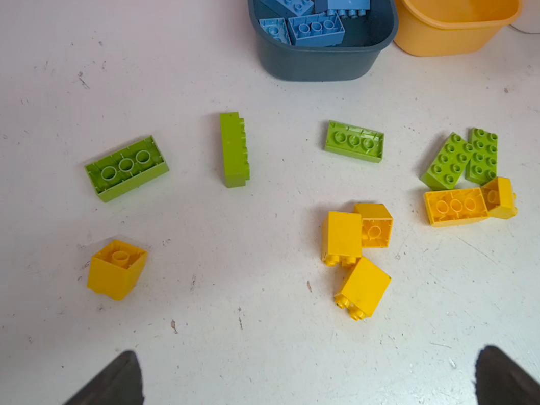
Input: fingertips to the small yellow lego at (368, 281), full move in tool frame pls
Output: It's 0.059 m right, 0.125 m down and 0.170 m forward in the gripper's frame.
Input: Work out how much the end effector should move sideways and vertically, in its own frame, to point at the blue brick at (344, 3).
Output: In the gripper frame, pointing the fingers straight at the blue brick at (344, 3) calls for a shift of 0.053 m right and 0.078 m up.
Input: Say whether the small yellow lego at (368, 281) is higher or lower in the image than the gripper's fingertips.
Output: The small yellow lego at (368, 281) is higher in the image.
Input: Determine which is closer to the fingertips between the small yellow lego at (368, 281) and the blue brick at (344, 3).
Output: The small yellow lego is the closer one.
